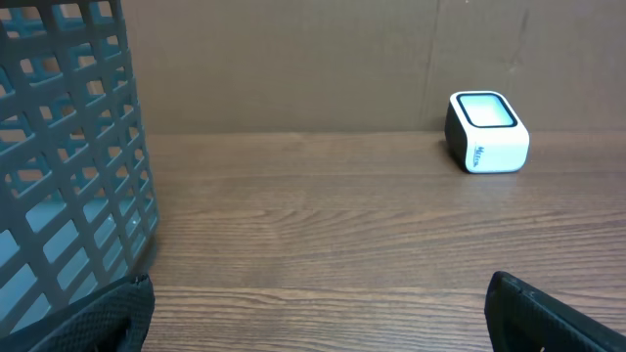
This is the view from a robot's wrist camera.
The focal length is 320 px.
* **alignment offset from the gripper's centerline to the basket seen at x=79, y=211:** 146 mm left, 34 mm down
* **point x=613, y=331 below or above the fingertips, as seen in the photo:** below
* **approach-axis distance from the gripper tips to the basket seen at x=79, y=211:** 96 mm
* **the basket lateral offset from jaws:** 146 mm left
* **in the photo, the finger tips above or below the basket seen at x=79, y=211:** below
